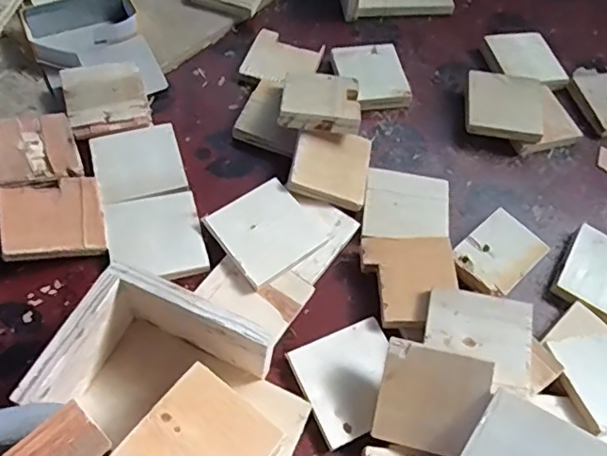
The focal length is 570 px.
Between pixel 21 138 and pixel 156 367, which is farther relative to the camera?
pixel 21 138

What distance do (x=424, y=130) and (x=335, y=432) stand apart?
0.375 metres

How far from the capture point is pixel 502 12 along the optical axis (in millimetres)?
814

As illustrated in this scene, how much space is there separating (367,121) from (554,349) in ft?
1.070

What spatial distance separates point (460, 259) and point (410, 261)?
0.179 feet

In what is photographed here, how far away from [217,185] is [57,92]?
213 mm

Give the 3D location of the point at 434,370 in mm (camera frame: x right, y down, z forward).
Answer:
(108, 117, 473)

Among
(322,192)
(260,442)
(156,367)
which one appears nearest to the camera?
(260,442)

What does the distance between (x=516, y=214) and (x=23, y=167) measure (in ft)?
1.678

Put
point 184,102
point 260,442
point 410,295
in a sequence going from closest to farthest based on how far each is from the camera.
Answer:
point 260,442
point 410,295
point 184,102

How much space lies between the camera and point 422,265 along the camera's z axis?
555 millimetres

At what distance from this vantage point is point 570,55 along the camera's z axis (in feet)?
2.543

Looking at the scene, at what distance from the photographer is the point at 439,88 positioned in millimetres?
735

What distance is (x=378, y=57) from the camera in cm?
71.1

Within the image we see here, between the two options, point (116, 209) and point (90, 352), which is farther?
point (116, 209)

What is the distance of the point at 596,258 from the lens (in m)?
0.592

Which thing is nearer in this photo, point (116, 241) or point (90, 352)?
point (90, 352)

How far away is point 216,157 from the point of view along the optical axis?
0.633 metres

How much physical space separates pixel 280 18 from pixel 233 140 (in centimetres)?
22.2

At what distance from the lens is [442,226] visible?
59.5 centimetres

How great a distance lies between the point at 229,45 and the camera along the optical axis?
722 mm

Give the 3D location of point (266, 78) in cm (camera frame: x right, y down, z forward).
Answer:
(-4.3, -17.6, 67.6)

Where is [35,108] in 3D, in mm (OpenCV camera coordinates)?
(-293, -130, 627)
